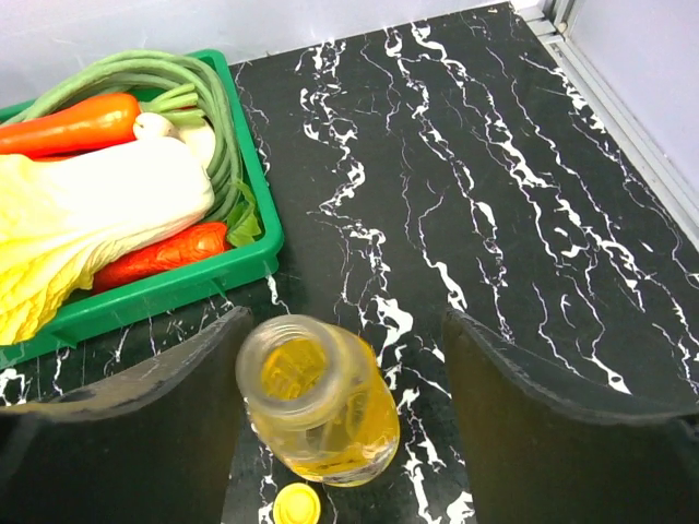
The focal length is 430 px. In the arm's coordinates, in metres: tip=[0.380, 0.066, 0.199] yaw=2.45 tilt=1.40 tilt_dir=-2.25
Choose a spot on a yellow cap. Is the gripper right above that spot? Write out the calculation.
Yellow cap: pixel (297, 502)
Where the gripper would land: (379, 420)
Gap right in the picture ≈ -0.055 m
Gap up in the picture ≈ -0.052 m
Picture right, in the arm's axes = (cos(yaw), sin(yaw)) = (cos(2.45), sin(2.45)) = (-0.770, 0.638)
Picture up, in the arm's axes = (-sin(yaw), cos(yaw)) = (-0.638, -0.770)
Move = gap right × picture right + gap up × picture up = -0.055 × (-0.770, 0.638) + (-0.052) × (-0.638, -0.770) = (0.076, 0.005) m
New position = tip + move = (0.380, 0.066) + (0.076, 0.005) = (0.456, 0.071) m
Length of the move = √(0.076² + 0.005²) = 0.076 m
Lined up (within 0.02 m)? 0.076 ≥ 0.02, so no
